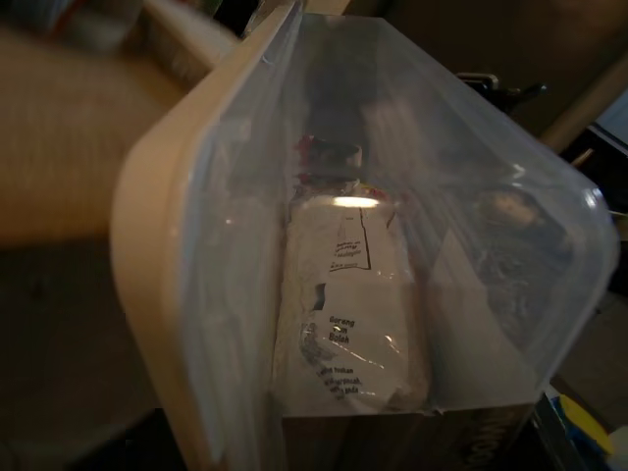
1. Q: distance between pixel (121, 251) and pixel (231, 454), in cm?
It's about 5.9 cm.
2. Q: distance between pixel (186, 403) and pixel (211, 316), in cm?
It's about 1.6 cm.
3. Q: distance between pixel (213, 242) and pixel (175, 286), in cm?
It's about 1.7 cm.
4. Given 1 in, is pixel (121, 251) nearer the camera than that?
no
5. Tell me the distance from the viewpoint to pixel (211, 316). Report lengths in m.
0.079 m or so.
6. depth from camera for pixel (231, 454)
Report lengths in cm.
Maybe 9.4 cm.
